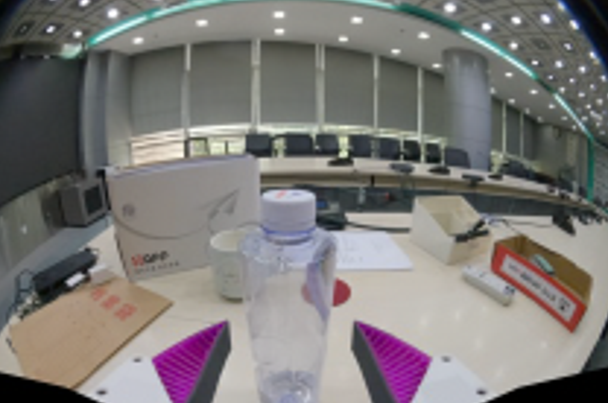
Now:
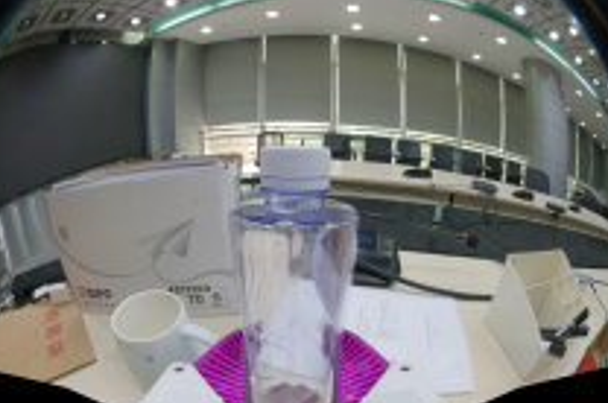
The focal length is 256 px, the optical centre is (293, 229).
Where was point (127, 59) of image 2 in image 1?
[64, 73]
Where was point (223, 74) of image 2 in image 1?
[149, 83]
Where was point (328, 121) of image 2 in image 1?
[249, 122]
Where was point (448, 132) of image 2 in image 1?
[365, 123]
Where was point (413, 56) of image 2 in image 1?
[331, 55]
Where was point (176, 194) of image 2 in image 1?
[229, 174]
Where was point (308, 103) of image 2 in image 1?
[230, 106]
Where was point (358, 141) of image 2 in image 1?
[278, 139]
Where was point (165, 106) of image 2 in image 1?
[96, 119]
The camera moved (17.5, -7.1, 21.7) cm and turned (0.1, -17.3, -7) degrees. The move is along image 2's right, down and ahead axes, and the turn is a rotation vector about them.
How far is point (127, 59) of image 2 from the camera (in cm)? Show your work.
Match in image 1: (64, 73)
Lens distortion: too large to triangulate
Estimated depth ~ 280.0 cm
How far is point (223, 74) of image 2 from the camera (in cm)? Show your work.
Match in image 1: (149, 83)
Lens distortion: too large to triangulate
Estimated depth ~ 433.0 cm
